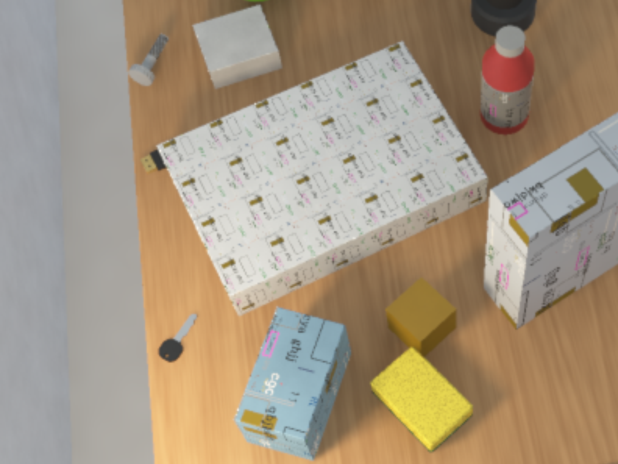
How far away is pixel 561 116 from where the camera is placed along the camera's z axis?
1209 millimetres

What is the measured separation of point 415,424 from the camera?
3.400ft

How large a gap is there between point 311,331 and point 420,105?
29.3cm

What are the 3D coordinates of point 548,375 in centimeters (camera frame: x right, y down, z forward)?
(24.2, 14.6, 107.0)

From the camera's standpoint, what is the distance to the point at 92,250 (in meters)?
2.14

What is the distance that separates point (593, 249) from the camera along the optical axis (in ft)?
3.39

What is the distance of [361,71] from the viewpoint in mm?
1203

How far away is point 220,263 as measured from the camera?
111.3 cm

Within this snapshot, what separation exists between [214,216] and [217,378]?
0.549 feet

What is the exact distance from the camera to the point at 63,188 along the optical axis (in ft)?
7.24

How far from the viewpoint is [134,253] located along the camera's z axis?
6.962ft

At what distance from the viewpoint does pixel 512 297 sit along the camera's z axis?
1046 millimetres

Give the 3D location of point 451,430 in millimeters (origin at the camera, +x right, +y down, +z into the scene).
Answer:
(138, 194, 1040)

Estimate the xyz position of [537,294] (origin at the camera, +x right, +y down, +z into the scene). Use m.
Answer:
(0.225, 0.061, 1.044)
